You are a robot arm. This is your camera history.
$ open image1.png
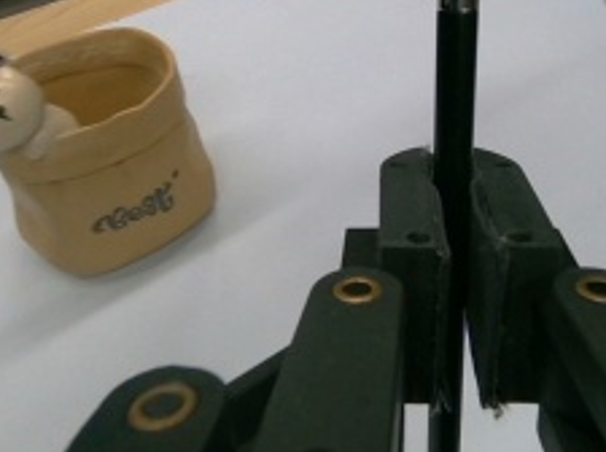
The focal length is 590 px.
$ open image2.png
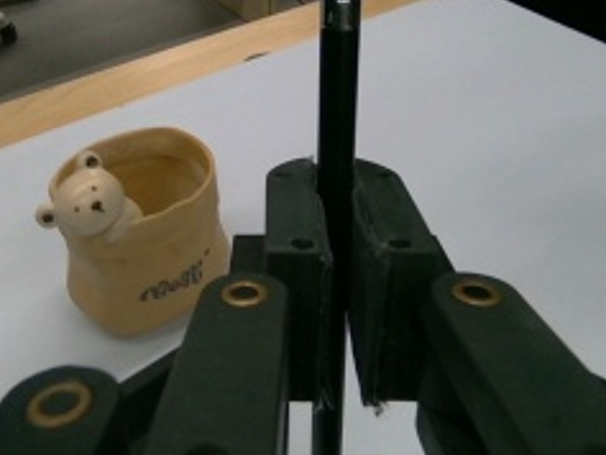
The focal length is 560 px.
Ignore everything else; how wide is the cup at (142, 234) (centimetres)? 7.7
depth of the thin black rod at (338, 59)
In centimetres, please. 9.0
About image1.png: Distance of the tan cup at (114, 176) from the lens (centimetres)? 22.2
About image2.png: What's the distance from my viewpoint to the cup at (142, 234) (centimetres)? 23.9
